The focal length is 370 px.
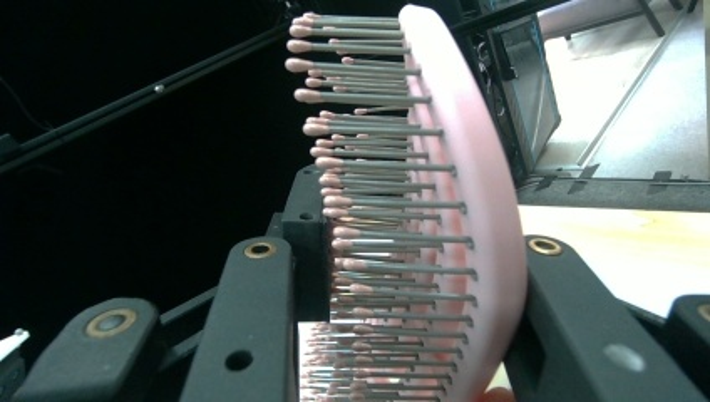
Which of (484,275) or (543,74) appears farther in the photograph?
(543,74)

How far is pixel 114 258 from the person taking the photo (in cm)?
106.4

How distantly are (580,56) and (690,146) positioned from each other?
5.732 ft

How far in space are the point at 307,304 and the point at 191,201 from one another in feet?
3.84

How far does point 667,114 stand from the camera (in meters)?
1.69

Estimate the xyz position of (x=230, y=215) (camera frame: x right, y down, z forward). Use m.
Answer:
(-0.415, 0.049, 1.214)

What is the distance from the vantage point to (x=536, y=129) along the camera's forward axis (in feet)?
6.00

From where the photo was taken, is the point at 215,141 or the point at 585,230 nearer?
the point at 585,230

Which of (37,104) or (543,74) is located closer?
(37,104)

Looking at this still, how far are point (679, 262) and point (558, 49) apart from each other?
11.786 ft

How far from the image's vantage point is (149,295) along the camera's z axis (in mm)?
1119

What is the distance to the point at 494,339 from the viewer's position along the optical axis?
6.7 centimetres

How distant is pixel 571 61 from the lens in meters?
2.85

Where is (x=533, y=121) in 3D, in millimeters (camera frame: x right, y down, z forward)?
(870, -385, 1764)

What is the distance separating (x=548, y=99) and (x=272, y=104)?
148.1 centimetres

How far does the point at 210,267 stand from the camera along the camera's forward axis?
1201 mm

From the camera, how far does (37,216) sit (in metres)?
0.95

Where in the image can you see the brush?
[469, 168]
